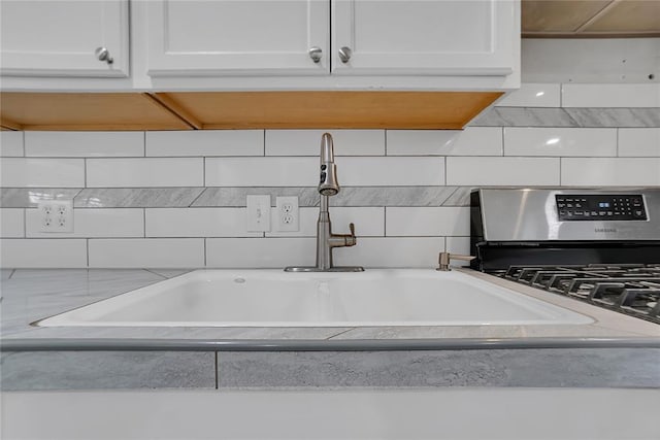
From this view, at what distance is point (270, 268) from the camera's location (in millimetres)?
1181

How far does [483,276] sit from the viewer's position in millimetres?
970

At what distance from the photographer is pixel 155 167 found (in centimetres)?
118

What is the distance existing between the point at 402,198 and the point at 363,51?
18.0 inches

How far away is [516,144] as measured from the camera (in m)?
1.21

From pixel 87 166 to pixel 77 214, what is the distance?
0.14 meters

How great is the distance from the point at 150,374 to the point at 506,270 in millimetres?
901

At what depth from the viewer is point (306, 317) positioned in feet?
3.01

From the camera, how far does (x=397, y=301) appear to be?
1003mm

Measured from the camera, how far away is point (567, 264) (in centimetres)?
107

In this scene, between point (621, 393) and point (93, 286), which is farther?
point (93, 286)

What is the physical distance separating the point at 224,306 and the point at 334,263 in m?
0.34

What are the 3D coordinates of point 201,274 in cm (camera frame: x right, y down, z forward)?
(-33, 14, 105)

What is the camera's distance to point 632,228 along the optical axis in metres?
1.08

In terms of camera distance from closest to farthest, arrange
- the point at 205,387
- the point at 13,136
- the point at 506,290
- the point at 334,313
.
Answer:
the point at 205,387, the point at 506,290, the point at 334,313, the point at 13,136

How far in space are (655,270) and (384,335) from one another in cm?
86

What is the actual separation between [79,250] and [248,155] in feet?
1.84

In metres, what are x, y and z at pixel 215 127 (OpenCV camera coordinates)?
(-0.33, -0.27, 1.18)

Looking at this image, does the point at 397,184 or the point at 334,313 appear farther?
the point at 397,184

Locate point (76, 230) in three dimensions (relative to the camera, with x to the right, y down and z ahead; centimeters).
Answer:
(-73, 3, 119)

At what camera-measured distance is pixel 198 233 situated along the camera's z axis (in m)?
1.18

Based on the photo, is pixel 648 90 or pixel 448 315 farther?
pixel 648 90

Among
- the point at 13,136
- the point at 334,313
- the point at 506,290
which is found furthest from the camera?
the point at 13,136
